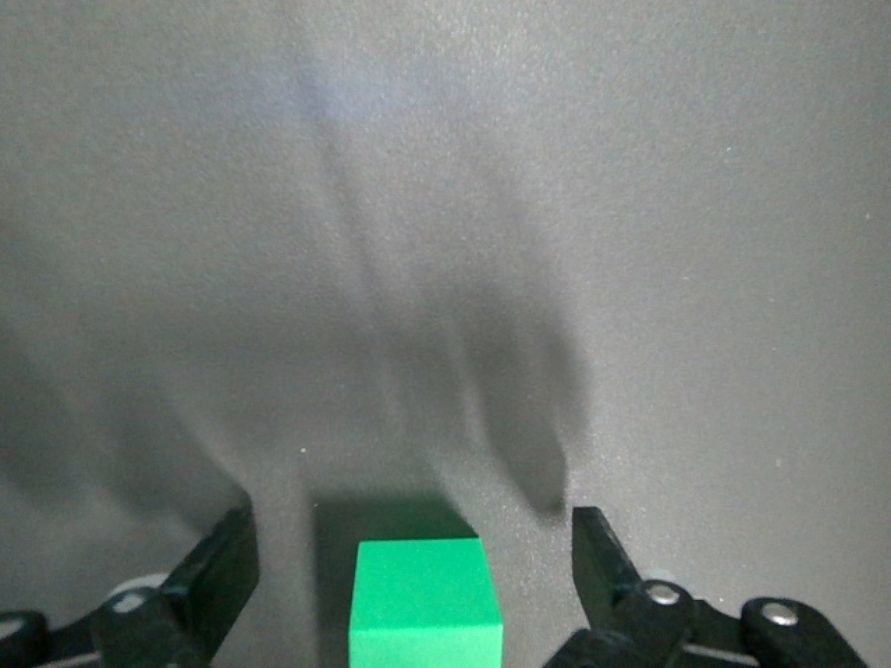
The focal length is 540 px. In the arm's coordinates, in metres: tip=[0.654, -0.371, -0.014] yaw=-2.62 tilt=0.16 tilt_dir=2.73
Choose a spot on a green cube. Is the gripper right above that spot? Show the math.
Green cube: pixel (425, 604)
Spot straight below the gripper: (415, 543)
Gap right in the picture ≈ 0.002 m
Gap up in the picture ≈ 0.011 m (as if seen from straight overhead; perspective puts the point's pixel below the landing spot)
Picture right, in the arm's axes = (cos(yaw), sin(yaw)) = (cos(-2.62), sin(-2.62)) = (-0.867, -0.498)
Picture up, in the arm's axes = (-sin(yaw), cos(yaw)) = (0.498, -0.867)
Move = gap right × picture right + gap up × picture up = 0.002 × (-0.867, -0.498) + 0.011 × (0.498, -0.867) = (0.004, -0.011) m
Goal = tip + move = (0.654, -0.371) + (0.004, -0.011) = (0.658, -0.382) m
Length of the move = √(0.004² + (-0.011)²) = 0.012 m
Lined up (within 0.02 m)? 0.012 < 0.02, so yes
